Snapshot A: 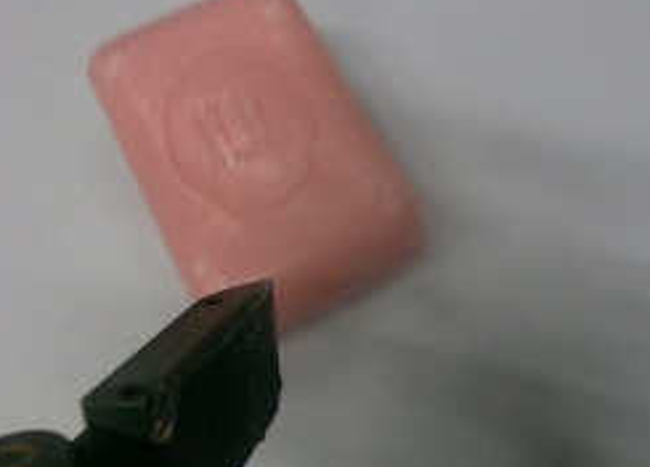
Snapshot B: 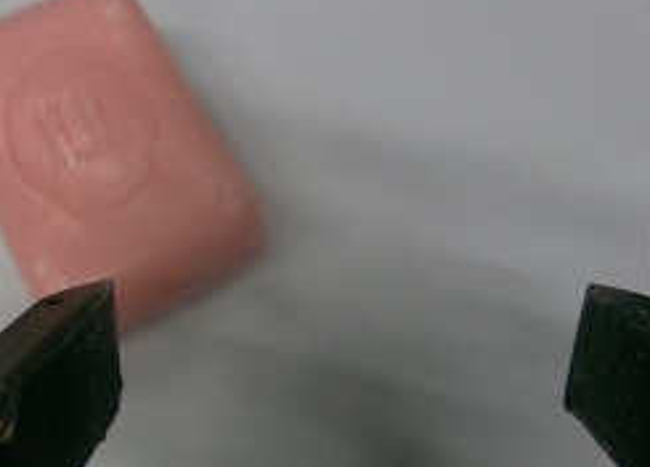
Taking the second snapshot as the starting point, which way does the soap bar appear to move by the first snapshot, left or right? right
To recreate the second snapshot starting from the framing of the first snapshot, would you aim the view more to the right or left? right
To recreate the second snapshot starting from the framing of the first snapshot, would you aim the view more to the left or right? right
